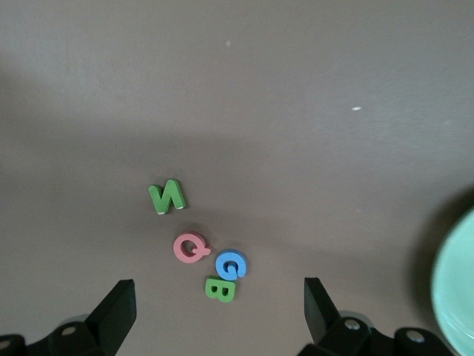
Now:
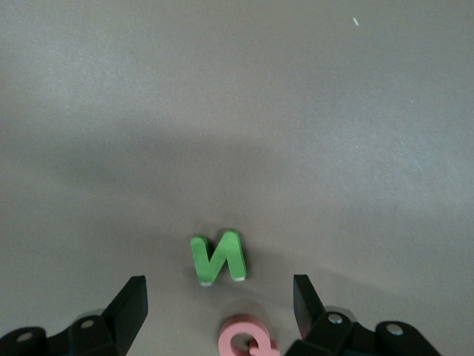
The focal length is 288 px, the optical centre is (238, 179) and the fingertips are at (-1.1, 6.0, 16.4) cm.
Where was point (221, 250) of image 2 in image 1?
[167, 191]
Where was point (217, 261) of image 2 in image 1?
[165, 198]
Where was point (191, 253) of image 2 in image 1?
[149, 195]
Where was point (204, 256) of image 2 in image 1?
[157, 196]
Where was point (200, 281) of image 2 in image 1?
[157, 212]
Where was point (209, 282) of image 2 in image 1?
[163, 212]
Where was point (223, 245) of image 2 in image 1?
[167, 188]
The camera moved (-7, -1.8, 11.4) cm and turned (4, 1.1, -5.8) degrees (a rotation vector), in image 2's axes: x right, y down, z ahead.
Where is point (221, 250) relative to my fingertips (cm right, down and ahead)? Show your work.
Same point in image 1: (167, 191)
Lens distortion: small
With the camera's turn undone = (167, 191) rotated by (-4, -1.1, 5.8) degrees = (159, 204)
Disparity in x = 159 − 221 = -62 px
Pixels from centre = 159 − 238 = -79 px
Depth = (focal length × move right − pixels from centre × move ahead) ÷ disparity = (288 × (-7) − (-79) × 11.4) ÷ (-62) = (-2016 − (-900.6)) ÷ (-62) = -1115.4 ÷ (-62) = 18.0 cm
Right of the camera = (x − centre x) × depth ÷ focal length = (221 − 238) × 18.0 ÷ 288 = -1.1 cm
Down from the camera = (y − centre y) × depth ÷ focal length = (250 − 179) × 18.0 ÷ 288 = 4.4 cm
From the fingertips = (right, down, depth) − fingertips = (-1.1, 4.4, 18.0) − (-1.1, 6.0, 16.4) = (0.0, -1.6, 1.6) cm
Between the fingers? no
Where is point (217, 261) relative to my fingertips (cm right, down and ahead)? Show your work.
Same point in image 1: (165, 198)
Lens distortion: small
With the camera's turn undone = (165, 198) rotated by (-4, -1.1, 5.8) degrees = (156, 211)
Disparity in x = 156 − 217 = -61 px
Pixels from centre = 156 − 238 = -82 px
Depth = (focal length × move right − pixels from centre × move ahead) ÷ disparity = (288 × (-7) − (-82) × 11.4) ÷ (-61) = (-2016 − (-934.8)) ÷ (-61) = -1081.2 ÷ (-61) = 17.7 cm
Right of the camera = (x − centre x) × depth ÷ focal length = (217 − 238) × 17.7 ÷ 288 = -1.3 cm
Down from the camera = (y − centre y) × depth ÷ focal length = (261 − 179) × 17.7 ÷ 288 = 5.0 cm
From the fingertips = (right, down, depth) − fingertips = (-1.3, 5.0, 17.7) − (-1.1, 6.0, 16.4) = (-0.2, -1.0, 1.3) cm
Between the fingers? maybe
